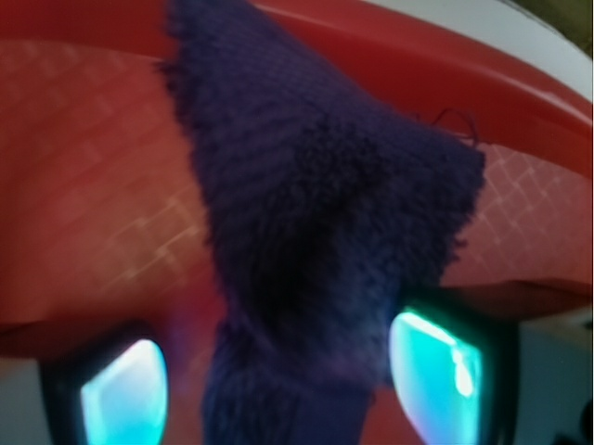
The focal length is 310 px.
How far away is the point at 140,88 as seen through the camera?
0.230 ft

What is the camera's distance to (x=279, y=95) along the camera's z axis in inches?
2.37

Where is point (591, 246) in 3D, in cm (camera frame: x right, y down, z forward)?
(10.4, 0.6, 9.2)

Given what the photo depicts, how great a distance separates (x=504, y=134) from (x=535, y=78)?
17mm

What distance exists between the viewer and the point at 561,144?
88mm

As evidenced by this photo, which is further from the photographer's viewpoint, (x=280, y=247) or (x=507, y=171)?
(x=507, y=171)

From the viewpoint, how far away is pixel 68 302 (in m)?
0.065

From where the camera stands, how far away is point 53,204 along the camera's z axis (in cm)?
6.6

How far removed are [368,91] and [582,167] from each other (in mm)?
81

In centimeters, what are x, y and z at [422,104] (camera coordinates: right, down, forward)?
(3.7, -3.3, 7.9)

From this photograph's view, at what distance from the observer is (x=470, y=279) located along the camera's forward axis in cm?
8.2

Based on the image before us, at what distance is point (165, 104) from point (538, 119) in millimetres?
104

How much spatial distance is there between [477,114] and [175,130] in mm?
81

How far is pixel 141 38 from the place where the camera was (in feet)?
0.224

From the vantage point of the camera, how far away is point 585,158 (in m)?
0.090

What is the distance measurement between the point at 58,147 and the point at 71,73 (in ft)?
0.060

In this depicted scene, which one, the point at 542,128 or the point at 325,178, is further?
the point at 542,128

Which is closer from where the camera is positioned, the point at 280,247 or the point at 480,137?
the point at 280,247

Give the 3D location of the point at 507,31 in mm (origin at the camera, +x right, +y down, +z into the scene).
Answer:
(77, -67, 95)

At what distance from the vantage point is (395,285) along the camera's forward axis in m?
0.066
